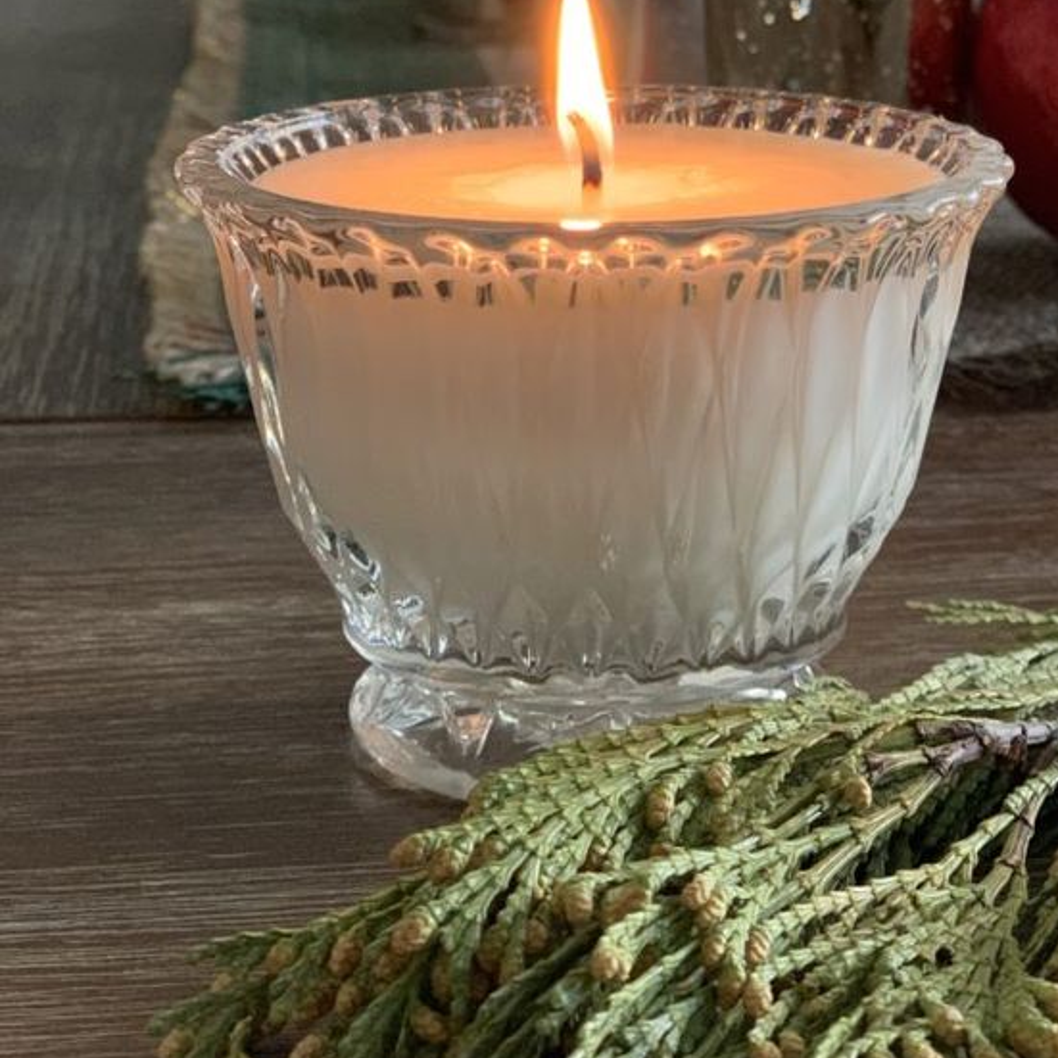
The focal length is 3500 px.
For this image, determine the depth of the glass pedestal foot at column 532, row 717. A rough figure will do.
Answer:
about 44 centimeters
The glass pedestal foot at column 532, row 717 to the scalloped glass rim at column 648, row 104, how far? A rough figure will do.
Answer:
about 11 centimeters
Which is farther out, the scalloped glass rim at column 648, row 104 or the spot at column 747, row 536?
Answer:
the scalloped glass rim at column 648, row 104
